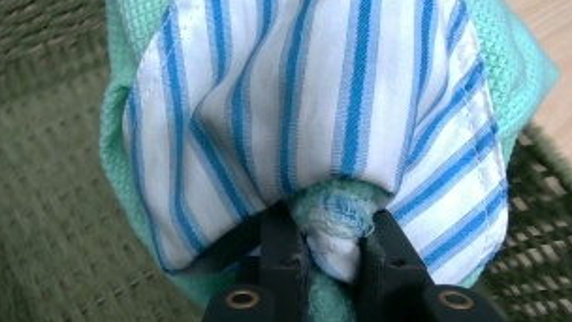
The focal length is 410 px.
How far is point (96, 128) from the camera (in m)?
0.283
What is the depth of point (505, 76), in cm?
9.9
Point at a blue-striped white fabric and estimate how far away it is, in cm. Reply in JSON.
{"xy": [311, 81], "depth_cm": 7.9}
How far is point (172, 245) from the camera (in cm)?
10.2
